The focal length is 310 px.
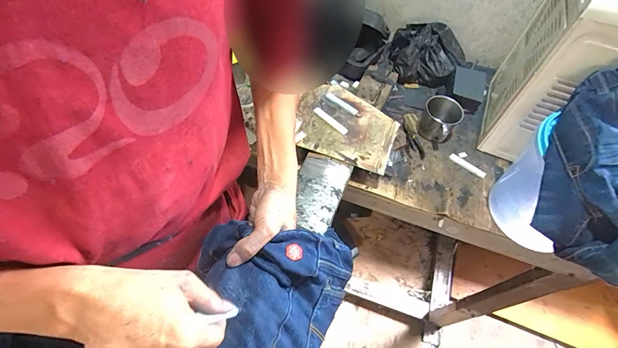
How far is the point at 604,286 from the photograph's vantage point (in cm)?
126.6

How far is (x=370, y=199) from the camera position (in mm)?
695

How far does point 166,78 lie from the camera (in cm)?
23.6

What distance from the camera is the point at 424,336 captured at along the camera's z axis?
49.72 inches

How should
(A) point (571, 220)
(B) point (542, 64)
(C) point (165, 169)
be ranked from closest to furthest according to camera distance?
(C) point (165, 169) < (A) point (571, 220) < (B) point (542, 64)

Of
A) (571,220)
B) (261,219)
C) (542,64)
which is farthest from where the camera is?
(542,64)

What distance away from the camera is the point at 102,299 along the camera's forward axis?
0.258 metres

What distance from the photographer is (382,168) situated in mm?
624

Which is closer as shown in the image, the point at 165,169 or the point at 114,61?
the point at 114,61

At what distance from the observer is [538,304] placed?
4.315ft

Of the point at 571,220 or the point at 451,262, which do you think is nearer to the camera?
the point at 571,220

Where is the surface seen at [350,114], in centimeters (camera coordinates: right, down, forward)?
(9.1, -13.0, 68.4)

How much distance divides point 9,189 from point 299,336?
0.335 meters

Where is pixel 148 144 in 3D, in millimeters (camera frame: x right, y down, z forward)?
(-131, -24, 255)

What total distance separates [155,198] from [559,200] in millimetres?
504

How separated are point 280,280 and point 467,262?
4.399ft

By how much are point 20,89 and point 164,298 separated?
187mm

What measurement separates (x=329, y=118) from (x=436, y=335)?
1.075 meters

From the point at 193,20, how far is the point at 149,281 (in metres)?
0.220

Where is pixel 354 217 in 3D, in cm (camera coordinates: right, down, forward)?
(21.7, 20.7, 149.9)

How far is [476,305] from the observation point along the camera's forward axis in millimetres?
964

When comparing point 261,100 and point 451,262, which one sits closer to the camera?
point 261,100

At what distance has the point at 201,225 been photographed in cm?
42.1
